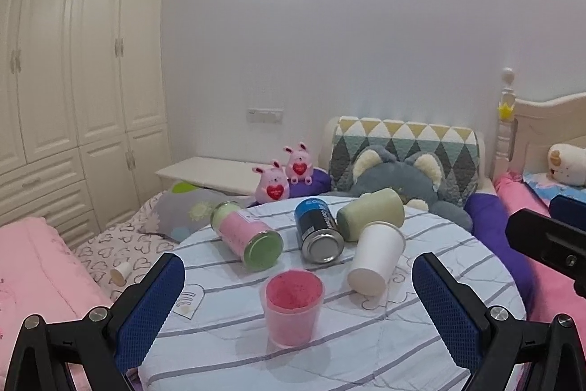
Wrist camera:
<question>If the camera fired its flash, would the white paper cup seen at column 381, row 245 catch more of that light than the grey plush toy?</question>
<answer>yes</answer>
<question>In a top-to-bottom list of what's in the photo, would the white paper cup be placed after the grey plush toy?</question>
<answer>yes</answer>
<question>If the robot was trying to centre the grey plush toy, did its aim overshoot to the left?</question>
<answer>yes</answer>
